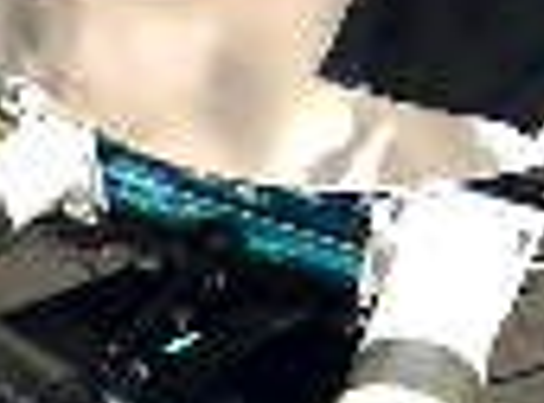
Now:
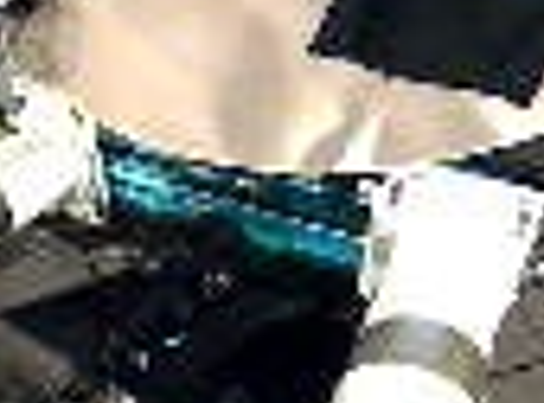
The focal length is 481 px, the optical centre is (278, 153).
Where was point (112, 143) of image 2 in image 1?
[109, 148]
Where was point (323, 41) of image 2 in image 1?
[326, 65]
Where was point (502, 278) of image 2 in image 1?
[502, 299]
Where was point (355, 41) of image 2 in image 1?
[360, 65]
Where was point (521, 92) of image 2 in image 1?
[529, 120]
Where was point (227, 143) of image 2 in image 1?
[226, 159]
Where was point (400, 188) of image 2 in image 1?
[402, 204]
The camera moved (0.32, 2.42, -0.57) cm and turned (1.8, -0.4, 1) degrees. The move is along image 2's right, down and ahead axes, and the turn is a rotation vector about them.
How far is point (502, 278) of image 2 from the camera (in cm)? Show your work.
Match in image 1: (502, 299)
Lens distortion: too large to triangulate
Estimated depth ≈ 36.9 cm
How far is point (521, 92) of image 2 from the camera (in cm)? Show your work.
Match in image 1: (529, 120)
Lens distortion: too large to triangulate
Estimated depth ≈ 25.4 cm
